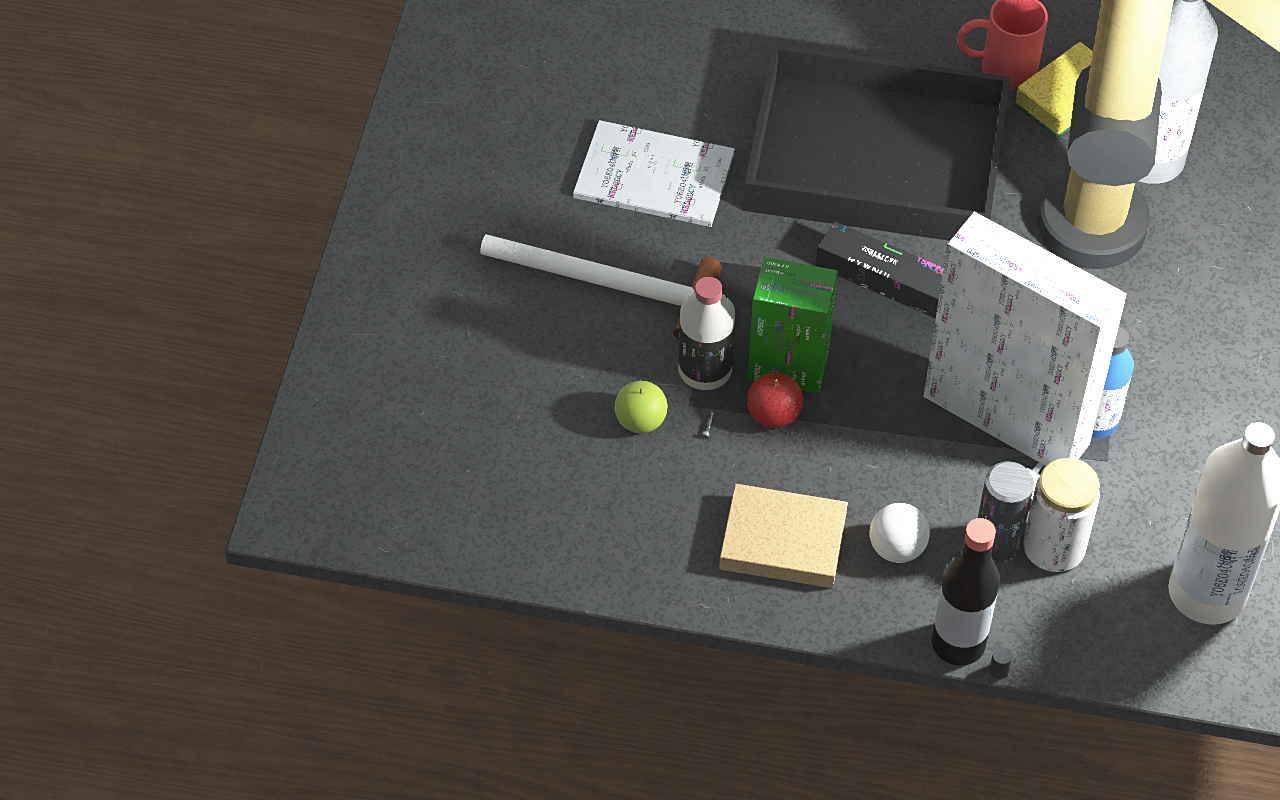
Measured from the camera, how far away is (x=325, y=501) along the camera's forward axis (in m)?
3.246

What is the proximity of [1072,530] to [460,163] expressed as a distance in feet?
2.999

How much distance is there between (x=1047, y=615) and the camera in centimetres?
316.8

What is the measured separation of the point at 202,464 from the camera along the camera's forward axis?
4101 millimetres

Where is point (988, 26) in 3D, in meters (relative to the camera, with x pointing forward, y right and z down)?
(3.555, 0.433, -0.464)

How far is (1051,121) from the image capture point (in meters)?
3.545

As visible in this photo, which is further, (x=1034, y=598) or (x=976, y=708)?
(x=976, y=708)

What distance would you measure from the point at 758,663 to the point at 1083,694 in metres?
0.873

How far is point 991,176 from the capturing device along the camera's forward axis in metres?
3.455

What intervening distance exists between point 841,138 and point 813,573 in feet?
2.124

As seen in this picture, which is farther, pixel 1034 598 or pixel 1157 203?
pixel 1157 203

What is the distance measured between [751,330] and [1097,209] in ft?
1.504

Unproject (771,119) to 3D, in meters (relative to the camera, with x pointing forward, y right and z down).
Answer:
(3.569, 0.164, -0.350)

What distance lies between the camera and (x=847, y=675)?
3.913m

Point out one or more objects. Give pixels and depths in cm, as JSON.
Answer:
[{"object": "bin", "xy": [875, 143], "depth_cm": 354.8}]

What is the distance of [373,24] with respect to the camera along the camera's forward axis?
15.037 ft

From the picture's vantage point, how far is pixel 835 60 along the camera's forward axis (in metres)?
3.567

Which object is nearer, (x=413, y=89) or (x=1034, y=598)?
(x=1034, y=598)
